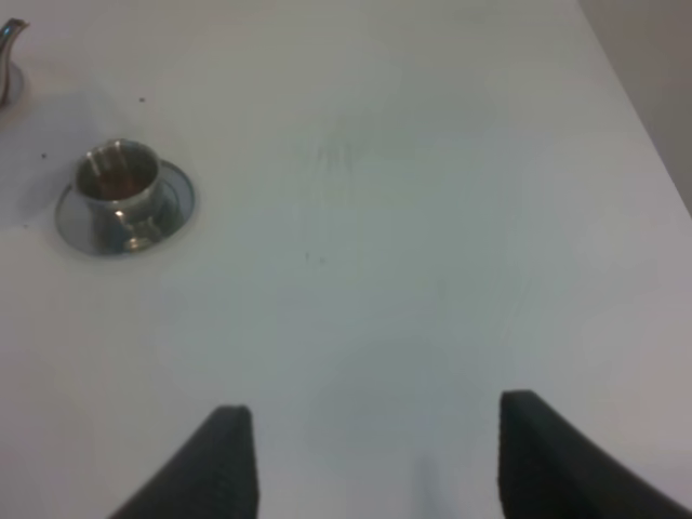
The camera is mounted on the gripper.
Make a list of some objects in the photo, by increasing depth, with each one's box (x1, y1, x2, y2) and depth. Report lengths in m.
metal cup: [72, 139, 177, 253]; 0.446 m
metal saucer: [55, 160, 196, 256]; 0.446 m

